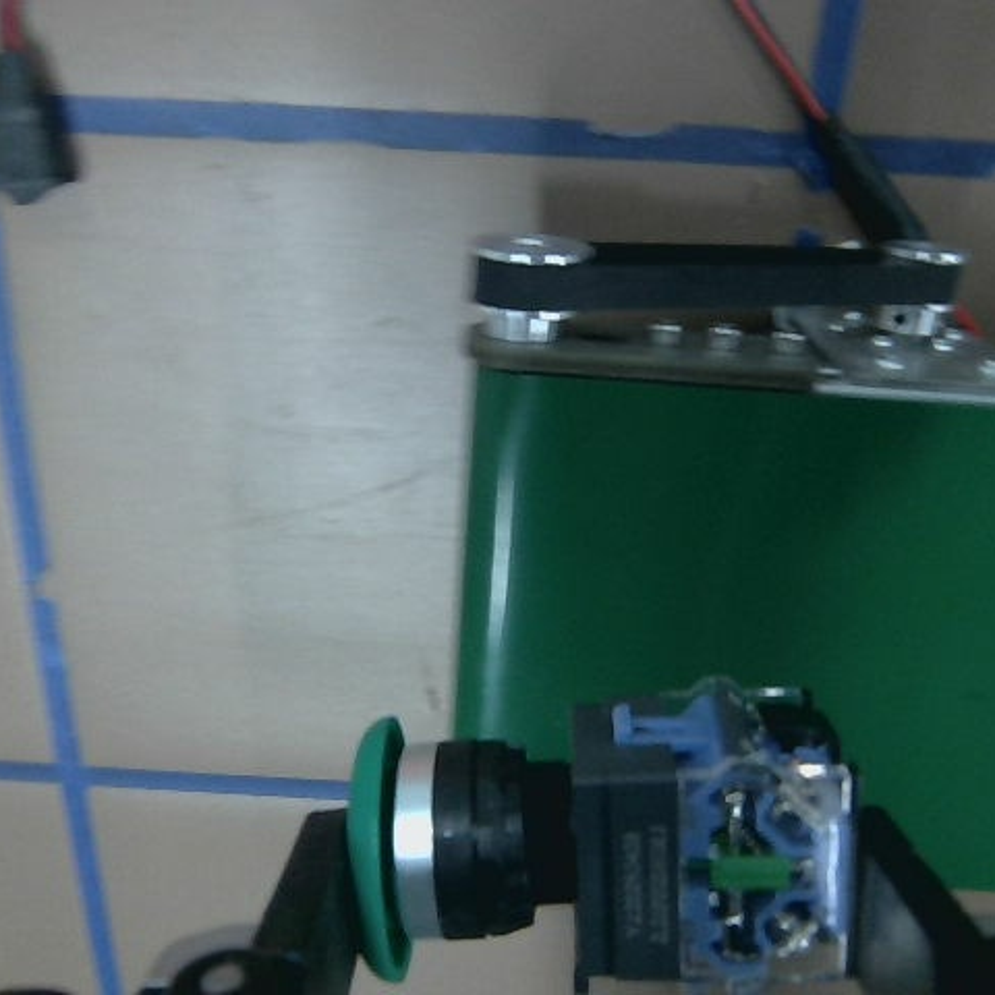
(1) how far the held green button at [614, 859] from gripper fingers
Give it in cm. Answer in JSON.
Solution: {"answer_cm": 3.1}
